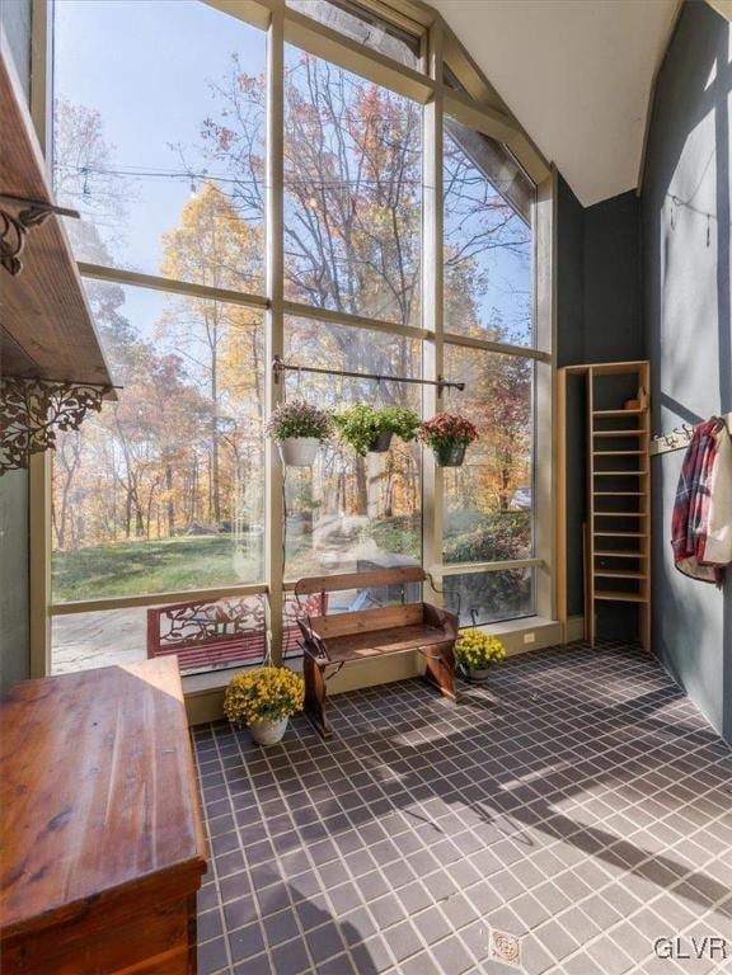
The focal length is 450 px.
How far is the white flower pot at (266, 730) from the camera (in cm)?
249.0
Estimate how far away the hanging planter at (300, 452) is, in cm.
268.6
